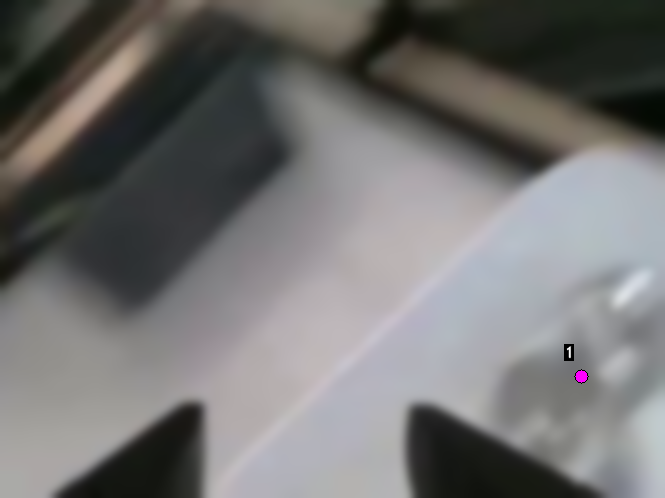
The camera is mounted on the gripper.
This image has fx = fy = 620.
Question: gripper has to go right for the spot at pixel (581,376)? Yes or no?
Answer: Yes.

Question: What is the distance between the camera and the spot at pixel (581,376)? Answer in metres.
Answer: Roughly 0.261m.

